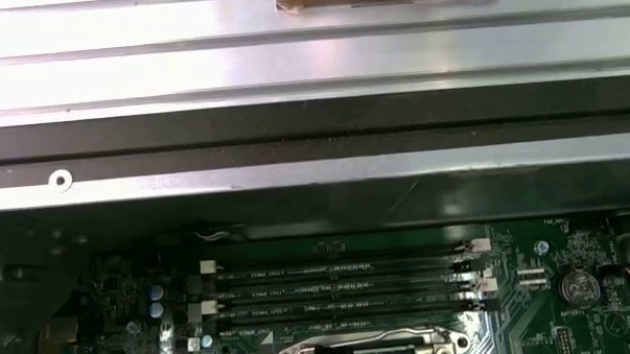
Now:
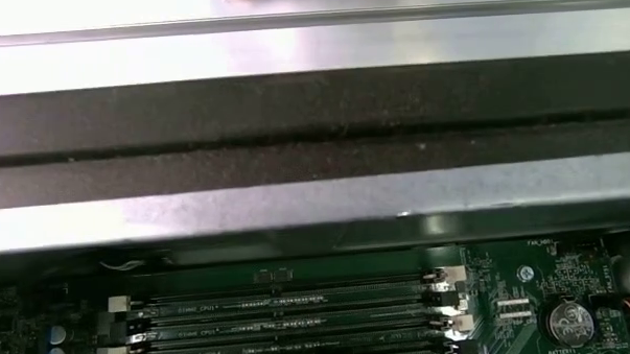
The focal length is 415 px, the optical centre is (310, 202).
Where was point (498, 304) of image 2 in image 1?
[518, 272]
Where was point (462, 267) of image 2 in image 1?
[487, 240]
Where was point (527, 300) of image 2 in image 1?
[542, 269]
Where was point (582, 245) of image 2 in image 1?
[591, 224]
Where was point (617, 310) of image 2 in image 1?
[621, 278]
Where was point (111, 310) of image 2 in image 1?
[202, 271]
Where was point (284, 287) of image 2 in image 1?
[338, 257]
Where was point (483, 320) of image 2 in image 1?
[505, 284]
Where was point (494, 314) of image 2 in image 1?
[514, 281]
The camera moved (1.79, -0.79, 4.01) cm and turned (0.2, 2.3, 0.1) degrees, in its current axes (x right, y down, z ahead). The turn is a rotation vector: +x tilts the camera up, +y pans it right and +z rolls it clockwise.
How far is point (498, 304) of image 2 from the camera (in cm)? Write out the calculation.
In image 1: (518, 272)
Lens distortion: small
With the camera's turn undone = (518, 272) rotated by (-0.2, -2.3, -0.1) degrees = (498, 272)
Parallax in y = 272 - 304 = -32 px
Pixels from centre = 272 - 202 = 70 px
Depth = (focal length · move down - pixels from centre · move ahead) / parallax = (415 · (-0.79) - 70 · 4.01) / (-32) = (-327.85 - 280.7) / (-32) = -608.55 / (-32) = 19.0 cm
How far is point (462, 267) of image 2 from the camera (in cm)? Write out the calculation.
In image 1: (487, 240)
Lens distortion: small
With the camera's turn undone = (487, 240) rotated by (-0.2, -2.3, -0.1) degrees = (468, 241)
Parallax in y = 241 - 267 = -26 px
Pixels from centre = 241 - 202 = 39 px
Depth = (focal length · move down - pixels from centre · move ahead) / parallax = (415 · (-0.79) - 39 · 4.01) / (-26) = (-327.85 - 156.39) / (-26) = -484.24 / (-26) = 18.6 cm
